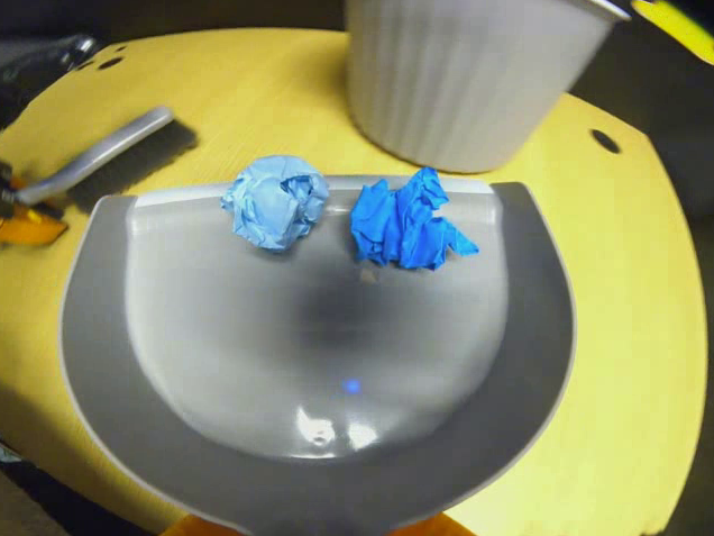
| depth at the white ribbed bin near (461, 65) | 122 mm |
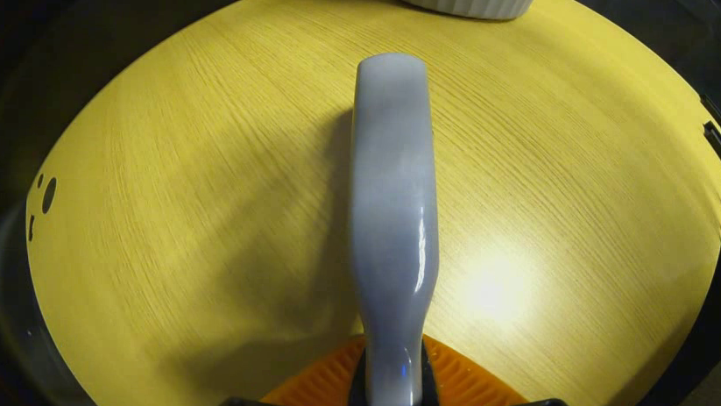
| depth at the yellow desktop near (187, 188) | 159 mm |
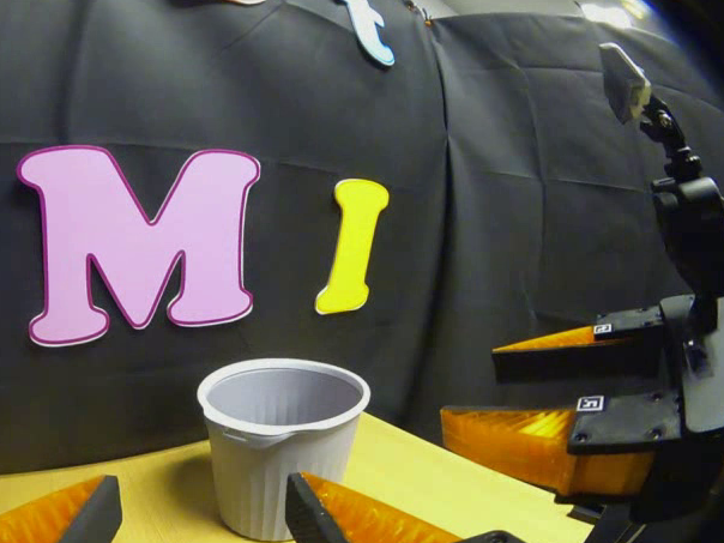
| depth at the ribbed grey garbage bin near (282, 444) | 344 mm |
